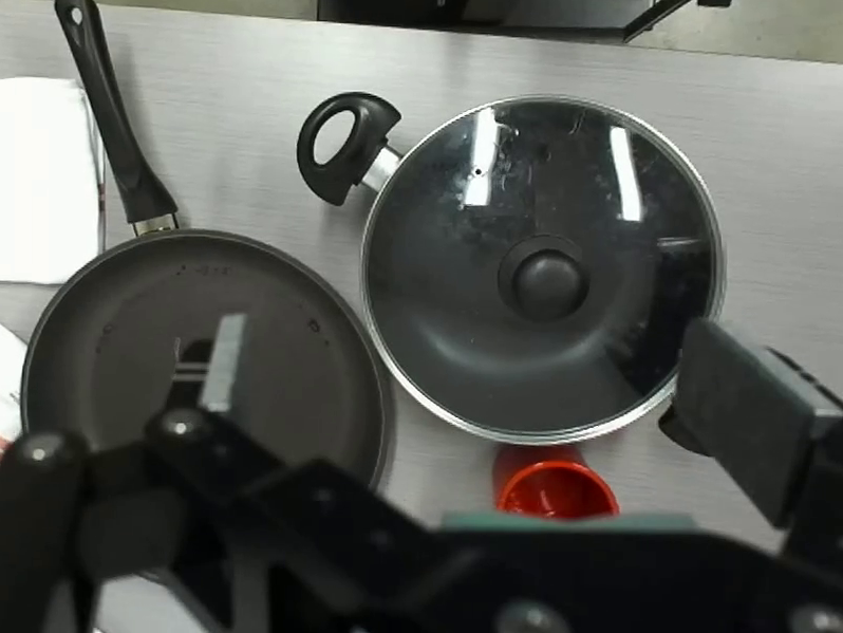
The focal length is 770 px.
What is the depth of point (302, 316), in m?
0.68
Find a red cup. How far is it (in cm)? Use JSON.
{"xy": [557, 488], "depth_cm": 63.5}
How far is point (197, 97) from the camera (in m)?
0.66
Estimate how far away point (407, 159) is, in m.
0.53
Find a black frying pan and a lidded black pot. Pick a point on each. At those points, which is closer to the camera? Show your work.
Black frying pan: pixel (308, 339), depth ≈ 67.7 cm
Lidded black pot: pixel (541, 192), depth ≈ 56.5 cm
Compare the depths: 56.5 < 67.7
Closer to the camera: lidded black pot
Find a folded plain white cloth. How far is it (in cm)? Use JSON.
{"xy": [14, 182], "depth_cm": 69.1}
